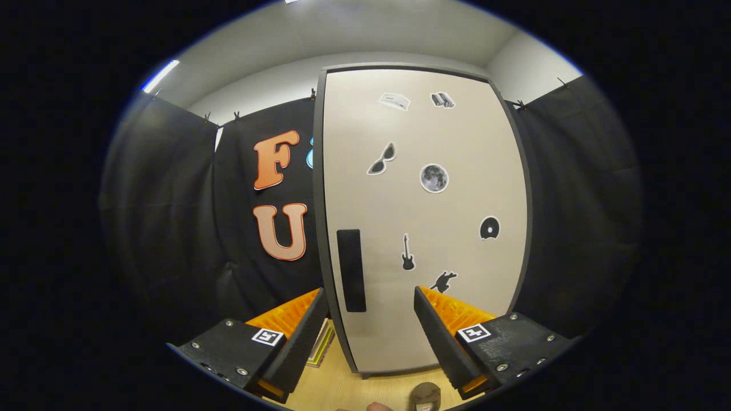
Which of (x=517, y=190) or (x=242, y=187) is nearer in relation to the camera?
(x=517, y=190)

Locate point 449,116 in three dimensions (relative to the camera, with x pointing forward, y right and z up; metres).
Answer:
(0.254, 0.133, 0.185)

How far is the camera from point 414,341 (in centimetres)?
27.3

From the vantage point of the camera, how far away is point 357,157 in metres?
0.26

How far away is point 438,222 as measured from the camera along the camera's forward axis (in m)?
0.26

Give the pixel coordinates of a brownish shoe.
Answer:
[426,397]

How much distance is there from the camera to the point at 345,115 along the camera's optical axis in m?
0.26

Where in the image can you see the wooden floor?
[365, 391]

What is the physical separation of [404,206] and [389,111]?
0.18 m

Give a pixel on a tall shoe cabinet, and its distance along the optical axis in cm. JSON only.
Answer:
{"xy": [422, 216], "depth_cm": 26.2}

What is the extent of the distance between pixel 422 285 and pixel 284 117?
104.7 centimetres

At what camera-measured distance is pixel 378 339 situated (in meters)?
0.27

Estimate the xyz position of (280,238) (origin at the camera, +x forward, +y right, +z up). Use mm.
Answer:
(797, -419, -135)

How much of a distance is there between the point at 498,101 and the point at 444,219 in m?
0.32

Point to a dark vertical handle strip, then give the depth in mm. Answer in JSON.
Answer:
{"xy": [351, 270], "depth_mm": 263}

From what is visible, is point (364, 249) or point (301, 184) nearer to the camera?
point (364, 249)

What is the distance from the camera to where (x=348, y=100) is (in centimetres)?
25.8

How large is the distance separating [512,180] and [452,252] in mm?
182

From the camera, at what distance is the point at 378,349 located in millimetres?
275

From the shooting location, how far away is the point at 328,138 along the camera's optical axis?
261 mm
